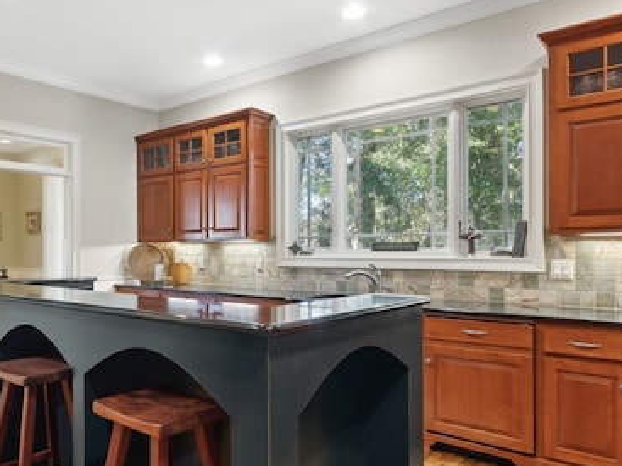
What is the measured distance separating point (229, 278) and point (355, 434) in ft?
10.6

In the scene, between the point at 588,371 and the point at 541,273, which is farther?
the point at 541,273

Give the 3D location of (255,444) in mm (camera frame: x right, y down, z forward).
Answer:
(-153, 566, 1314)

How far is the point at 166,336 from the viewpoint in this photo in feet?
4.85

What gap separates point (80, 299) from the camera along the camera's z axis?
1.81 metres

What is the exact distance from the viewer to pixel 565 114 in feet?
10.3

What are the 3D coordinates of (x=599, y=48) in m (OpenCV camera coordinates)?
(1.54, -1.00, 3.08)

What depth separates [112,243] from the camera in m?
5.19

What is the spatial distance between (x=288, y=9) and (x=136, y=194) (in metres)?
2.76

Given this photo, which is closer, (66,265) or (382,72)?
(382,72)

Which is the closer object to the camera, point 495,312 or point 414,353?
point 414,353

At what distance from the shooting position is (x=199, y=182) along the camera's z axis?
190 inches

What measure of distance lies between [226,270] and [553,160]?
301 centimetres

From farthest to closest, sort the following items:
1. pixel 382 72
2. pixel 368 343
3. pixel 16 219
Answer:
pixel 16 219 > pixel 382 72 > pixel 368 343

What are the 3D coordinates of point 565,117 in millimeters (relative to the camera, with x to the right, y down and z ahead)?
(1406, -641, 3145)

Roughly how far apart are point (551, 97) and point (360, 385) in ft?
7.11

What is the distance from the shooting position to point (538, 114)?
3441mm

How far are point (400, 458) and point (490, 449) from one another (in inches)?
53.0

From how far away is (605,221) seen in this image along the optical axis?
9.93 feet

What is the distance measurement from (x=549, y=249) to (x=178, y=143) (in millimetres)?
3407

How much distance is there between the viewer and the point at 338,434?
1.86 metres

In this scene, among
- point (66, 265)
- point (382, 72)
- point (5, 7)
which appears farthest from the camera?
point (66, 265)

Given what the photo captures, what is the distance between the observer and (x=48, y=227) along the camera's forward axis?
6.33 m
